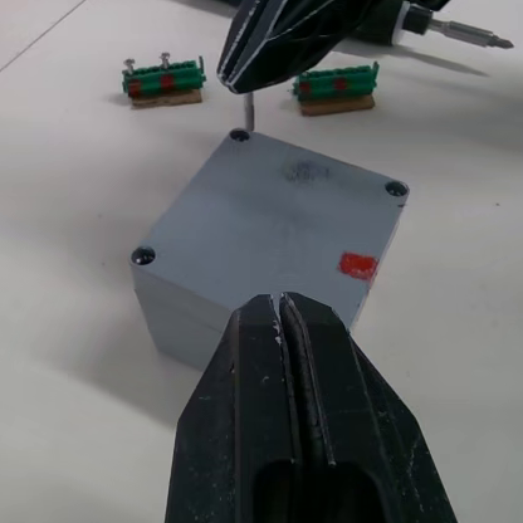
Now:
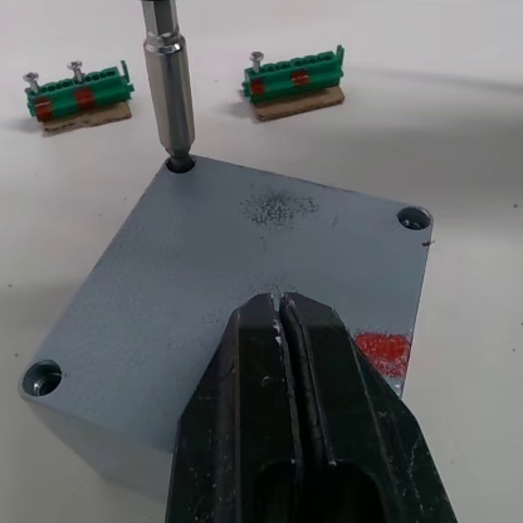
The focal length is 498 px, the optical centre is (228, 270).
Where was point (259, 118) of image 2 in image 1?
[303, 113]
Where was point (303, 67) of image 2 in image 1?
[344, 76]
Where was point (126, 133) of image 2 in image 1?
[197, 114]
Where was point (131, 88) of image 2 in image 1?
[204, 79]
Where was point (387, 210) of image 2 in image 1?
[379, 182]
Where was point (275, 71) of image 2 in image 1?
[320, 77]
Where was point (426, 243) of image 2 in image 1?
[401, 205]
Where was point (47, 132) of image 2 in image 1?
[134, 106]
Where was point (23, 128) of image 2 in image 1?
[116, 102]
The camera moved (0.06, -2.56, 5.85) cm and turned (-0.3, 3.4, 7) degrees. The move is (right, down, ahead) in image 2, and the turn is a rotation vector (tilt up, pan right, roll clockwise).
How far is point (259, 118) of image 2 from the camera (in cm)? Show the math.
In image 1: (303, 113)
Lens distortion: small
Without the rotation = (303, 113) rotated by (0.3, -3.4, -7) degrees = (253, 105)
Shift in y = 105 − 118 = -13 px
Pixels from centre = 105 − 270 = -165 px
Depth = (focal length × move down − pixels from centre × move ahead) ÷ shift = (498 × (-2.56) − (-165) × 5.85) ÷ (-13) = (-1274.88 − (-965.25)) ÷ (-13) = -309.63 ÷ (-13) = 23.8 cm
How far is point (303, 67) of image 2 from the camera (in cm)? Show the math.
In image 1: (344, 76)
Lens distortion: small
Without the rotation = (344, 76) rotated by (0.3, -3.4, -7) degrees = (289, 64)
Shift in x = 289 − 303 = -14 px
Pixels from centre = 289 − 228 = 61 px
Depth = (focal length × move right − pixels from centre × move ahead) ÷ shift = (498 × 0.06 − 61 × 5.85) ÷ (-14) = (29.88 − 356.85) ÷ (-14) = -326.97 ÷ (-14) = 23.4 cm
